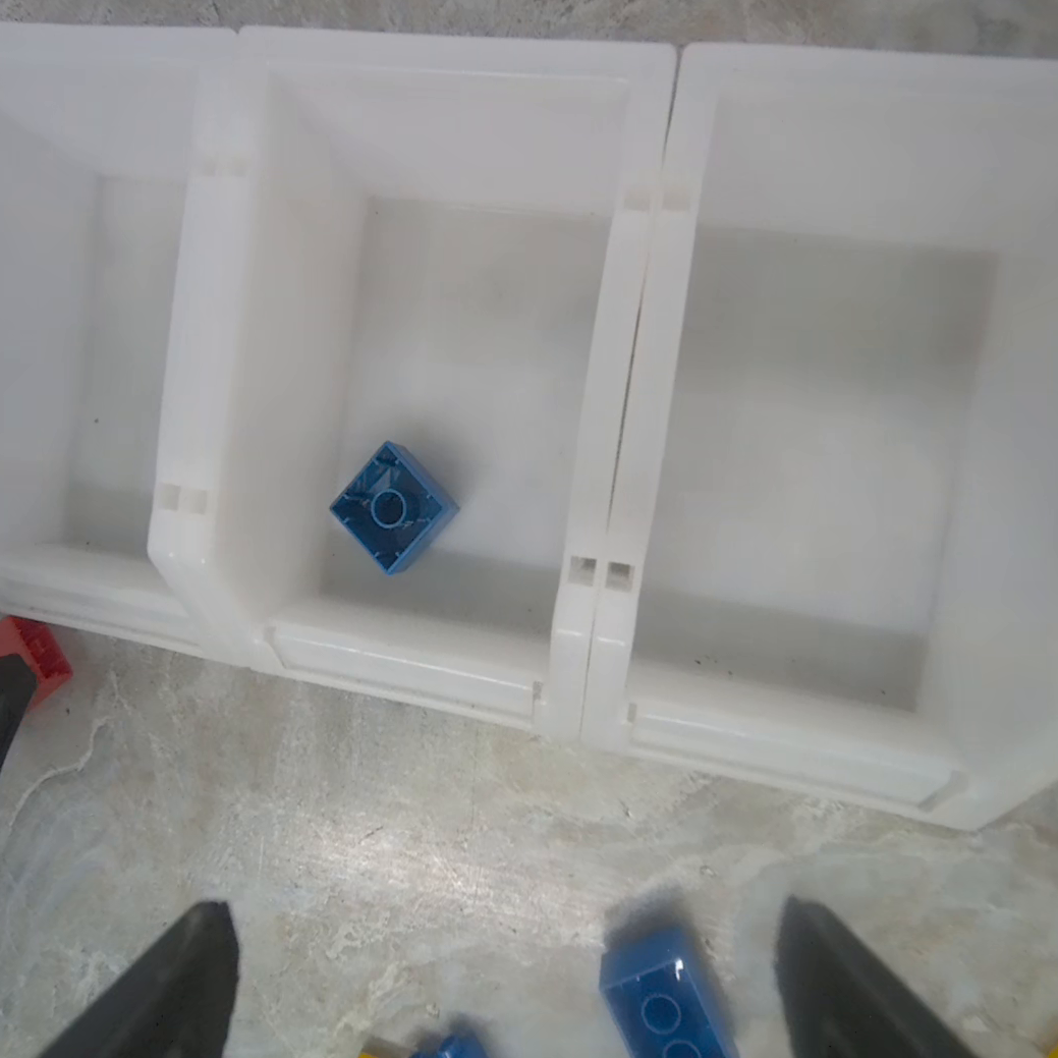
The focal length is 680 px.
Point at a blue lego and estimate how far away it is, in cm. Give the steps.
Pixel: (391, 505)
Edges: (360, 471), (427, 545)
Size in pixels = sqrt((427 - 360)**2 + (545 - 471)**2) = 100 px
Physical size ~ 3.5 cm
Depth = focal length * physical size / size in pixels = 680 * 3.5 / 100 = 23.8 cm
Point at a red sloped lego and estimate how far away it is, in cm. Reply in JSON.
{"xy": [18, 636], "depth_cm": 28.7}
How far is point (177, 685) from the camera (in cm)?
28.9
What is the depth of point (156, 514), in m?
0.20
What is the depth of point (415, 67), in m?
0.18
